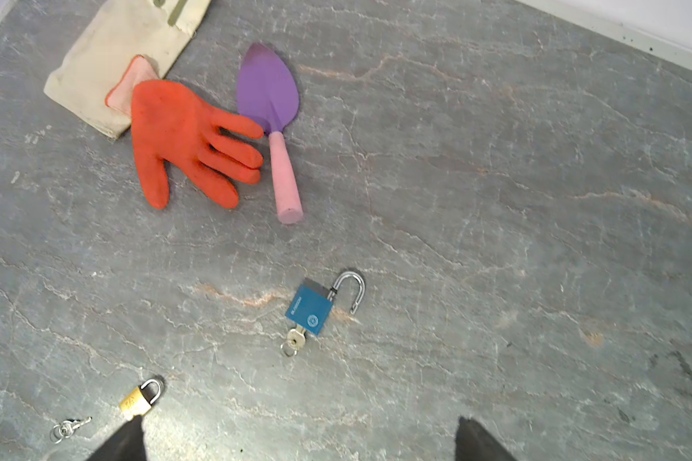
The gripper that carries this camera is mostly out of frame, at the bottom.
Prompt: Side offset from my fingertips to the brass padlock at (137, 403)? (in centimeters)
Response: 15.7 centimeters left or so.

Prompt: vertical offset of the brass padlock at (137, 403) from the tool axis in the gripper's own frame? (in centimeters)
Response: You'd move 22.9 centimeters down.

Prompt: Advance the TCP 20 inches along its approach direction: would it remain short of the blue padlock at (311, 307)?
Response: No

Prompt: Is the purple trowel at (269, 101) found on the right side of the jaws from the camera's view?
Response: No

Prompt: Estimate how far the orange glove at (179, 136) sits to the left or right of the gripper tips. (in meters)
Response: I'd say 0.131 meters left.

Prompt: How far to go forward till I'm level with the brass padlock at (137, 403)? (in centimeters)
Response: 20.1 centimeters or so.

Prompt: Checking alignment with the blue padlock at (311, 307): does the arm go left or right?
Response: Confirmed: right.

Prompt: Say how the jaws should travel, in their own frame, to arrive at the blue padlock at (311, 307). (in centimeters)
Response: It's 1.5 centimeters right, 14.9 centimeters down and 24.0 centimeters forward in the gripper's frame.

